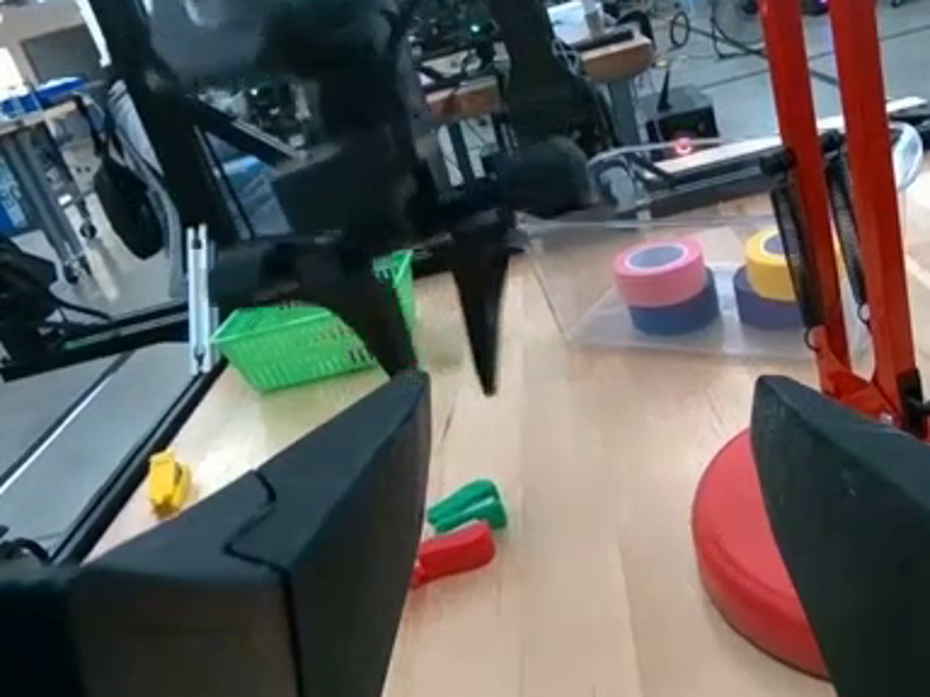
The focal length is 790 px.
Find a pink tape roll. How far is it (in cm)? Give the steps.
Position in the image: (659, 267)
Edges: (616, 278), (705, 268)
Size in pixels = √((705 − 616)² + (278 − 268)²) = 90 px
Physical size ≈ 5.5 cm
Depth = focal length × physical size ÷ size in pixels = 790 × 5.5 ÷ 90 = 48.3 cm
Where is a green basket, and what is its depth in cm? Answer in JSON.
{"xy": [289, 347], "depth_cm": 60.5}
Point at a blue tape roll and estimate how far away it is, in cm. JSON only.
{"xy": [681, 318], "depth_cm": 49.7}
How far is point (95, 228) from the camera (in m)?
4.01
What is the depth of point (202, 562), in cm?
5.7
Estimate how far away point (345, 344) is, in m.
0.60
